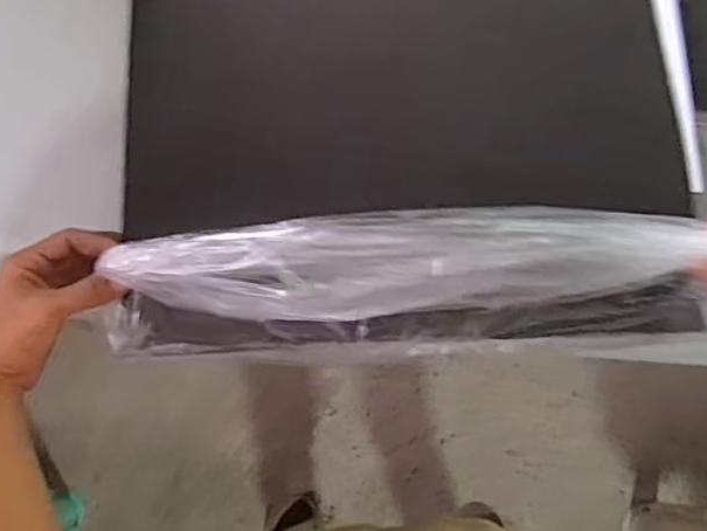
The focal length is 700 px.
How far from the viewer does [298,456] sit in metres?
1.368

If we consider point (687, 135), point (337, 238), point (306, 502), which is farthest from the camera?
point (306, 502)

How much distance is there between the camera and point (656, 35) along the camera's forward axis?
1.631 feet

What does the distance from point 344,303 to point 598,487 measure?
1078 mm

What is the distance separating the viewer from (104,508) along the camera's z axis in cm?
124.4

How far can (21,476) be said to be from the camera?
0.406 metres

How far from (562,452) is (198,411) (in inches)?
27.44

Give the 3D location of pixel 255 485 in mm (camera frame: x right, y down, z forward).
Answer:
(-176, 395, 1251)

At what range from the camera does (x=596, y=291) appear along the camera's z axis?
0.443 m

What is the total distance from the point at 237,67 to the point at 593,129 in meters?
0.260

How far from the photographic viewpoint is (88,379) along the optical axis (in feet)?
4.061

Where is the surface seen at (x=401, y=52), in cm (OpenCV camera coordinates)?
(3.5, -15.8, 52.2)

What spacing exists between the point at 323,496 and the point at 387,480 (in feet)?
0.383

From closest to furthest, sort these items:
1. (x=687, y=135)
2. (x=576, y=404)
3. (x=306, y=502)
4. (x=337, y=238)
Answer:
(x=337, y=238)
(x=687, y=135)
(x=306, y=502)
(x=576, y=404)

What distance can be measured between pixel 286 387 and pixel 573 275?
39.18 inches

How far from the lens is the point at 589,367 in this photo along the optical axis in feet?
4.374

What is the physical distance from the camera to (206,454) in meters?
1.265

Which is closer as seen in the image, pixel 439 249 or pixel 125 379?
pixel 439 249

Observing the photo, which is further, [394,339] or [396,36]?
[396,36]

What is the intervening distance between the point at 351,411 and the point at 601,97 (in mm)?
869

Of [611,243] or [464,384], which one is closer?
[611,243]

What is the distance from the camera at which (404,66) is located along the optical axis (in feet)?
1.716

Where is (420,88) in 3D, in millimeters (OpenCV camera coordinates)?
(49, -131, 520)
